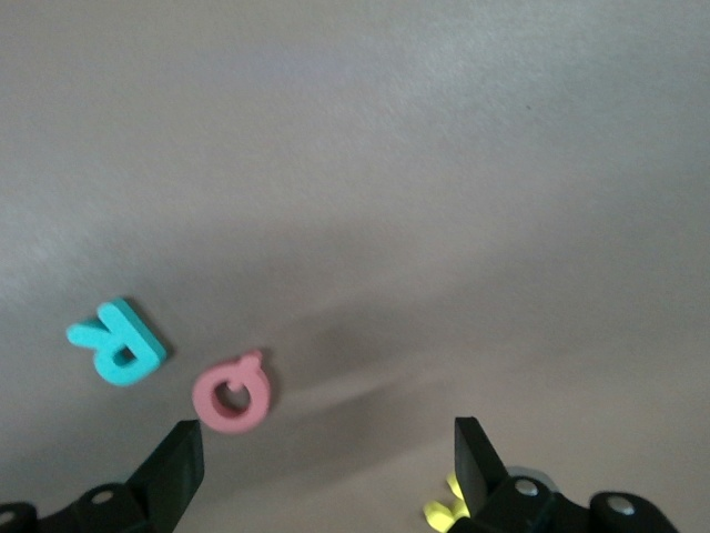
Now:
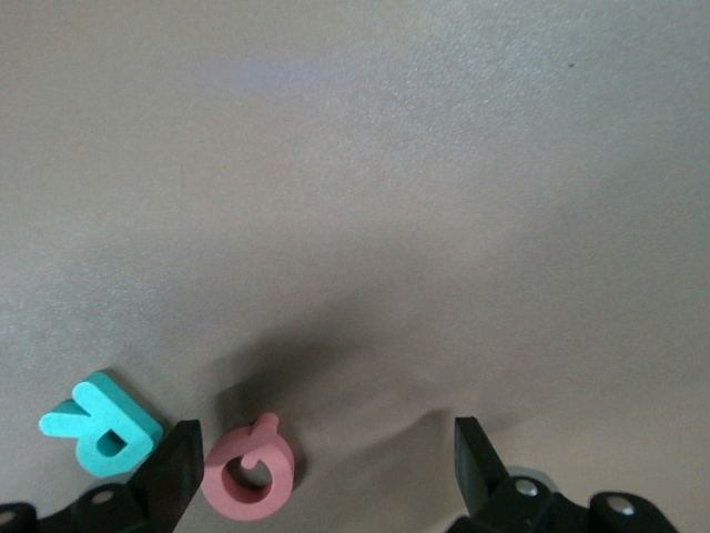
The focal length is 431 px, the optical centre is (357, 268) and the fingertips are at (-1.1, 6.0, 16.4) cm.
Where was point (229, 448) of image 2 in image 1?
[218, 373]
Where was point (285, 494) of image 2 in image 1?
[262, 416]
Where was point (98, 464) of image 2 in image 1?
[111, 372]
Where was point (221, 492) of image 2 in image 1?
[208, 407]
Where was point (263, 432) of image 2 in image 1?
[248, 365]
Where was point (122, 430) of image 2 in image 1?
[135, 347]
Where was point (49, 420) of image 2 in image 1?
[75, 331]
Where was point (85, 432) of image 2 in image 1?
[105, 345]
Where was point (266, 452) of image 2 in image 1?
[249, 380]
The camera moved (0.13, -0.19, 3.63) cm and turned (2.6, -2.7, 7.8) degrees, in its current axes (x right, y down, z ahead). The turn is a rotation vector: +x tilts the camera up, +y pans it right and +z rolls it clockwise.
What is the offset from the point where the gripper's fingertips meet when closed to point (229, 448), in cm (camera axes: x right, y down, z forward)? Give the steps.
In image 1: (218, 373)
Lens distortion: small
With the camera's turn undone = (218, 373) rotated by (-2.6, 2.7, -7.8) degrees = (255, 409)
Shift in y = 409 - 448 = -39 px
Pixels from centre = 409 - 268 = 141 px
Depth = (focal length * move down - pixels from centre * move ahead) / shift = (431 * (-0.19) - 141 * 3.63) / (-39) = (-81.89 - 511.83) / (-39) = -593.72 / (-39) = 15.2 cm
Right of the camera = (x - centre x) * depth / focal length = (229 - 357) * 15.2 / 431 = -4.5 cm
Down from the camera = (y - centre y) * depth / focal length = (448 - 268) * 15.2 / 431 = 6.3 cm
Offset = (right, down, depth) - fingertips = (-4.5, 6.3, 15.2) - (-1.1, 6.0, 16.4) = (-3.4, 0.3, -1.2) cm
Would closing now pinch that exact spot? maybe
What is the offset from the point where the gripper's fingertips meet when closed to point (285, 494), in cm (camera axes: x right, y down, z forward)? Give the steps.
In image 1: (262, 416)
Lens distortion: small
With the camera's turn undone = (262, 416) rotated by (-2.6, 2.7, -7.8) degrees = (304, 447)
Shift in y = 447 - 494 = -47 px
Pixels from centre = 447 - 268 = 179 px
Depth = (focal length * move down - pixels from centre * move ahead) / shift = (431 * (-0.19) - 179 * 3.63) / (-47) = (-81.89 - 649.77) / (-47) = -731.66 / (-47) = 15.6 cm
Right of the camera = (x - centre x) * depth / focal length = (285 - 357) * 15.6 / 431 = -2.6 cm
Down from the camera = (y - centre y) * depth / focal length = (494 - 268) * 15.6 / 431 = 8.2 cm
Offset = (right, down, depth) - fingertips = (-2.6, 8.2, 15.6) - (-1.1, 6.0, 16.4) = (-1.5, 2.2, -0.8) cm
Would closing now pinch that exact spot? no
